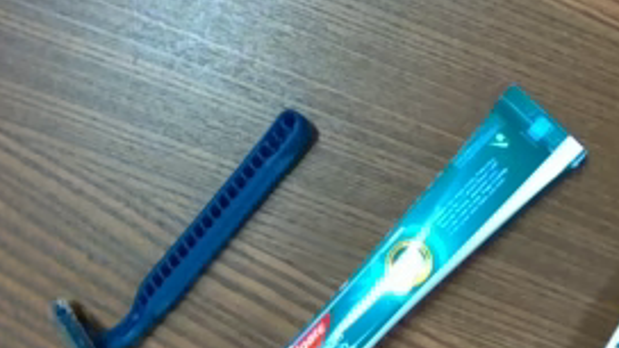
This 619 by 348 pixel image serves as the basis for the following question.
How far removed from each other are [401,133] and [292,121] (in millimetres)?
37

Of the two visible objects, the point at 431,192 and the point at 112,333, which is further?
the point at 112,333

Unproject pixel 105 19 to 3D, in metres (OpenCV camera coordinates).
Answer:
(-0.069, -0.054, 0.274)

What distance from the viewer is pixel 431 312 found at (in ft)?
0.830

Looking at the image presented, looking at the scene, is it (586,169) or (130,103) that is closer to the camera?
(586,169)

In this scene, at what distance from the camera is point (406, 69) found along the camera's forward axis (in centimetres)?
25.5

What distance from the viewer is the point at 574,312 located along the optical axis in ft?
0.801

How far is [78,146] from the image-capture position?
275 mm

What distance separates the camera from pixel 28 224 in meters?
0.278

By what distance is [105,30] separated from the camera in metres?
0.274

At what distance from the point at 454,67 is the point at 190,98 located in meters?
0.093

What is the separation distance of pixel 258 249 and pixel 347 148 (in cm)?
4.7

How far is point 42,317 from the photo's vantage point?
277 millimetres

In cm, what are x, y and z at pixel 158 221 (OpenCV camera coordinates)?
(-5.2, 1.7, 27.0)

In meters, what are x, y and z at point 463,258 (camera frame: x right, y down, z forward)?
(0.054, 0.029, 0.251)

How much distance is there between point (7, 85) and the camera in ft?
0.918

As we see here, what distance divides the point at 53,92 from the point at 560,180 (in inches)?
7.10

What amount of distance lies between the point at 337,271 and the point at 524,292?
65mm

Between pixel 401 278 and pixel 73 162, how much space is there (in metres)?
0.123

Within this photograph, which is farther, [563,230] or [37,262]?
[37,262]

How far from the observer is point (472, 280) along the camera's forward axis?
0.251 meters
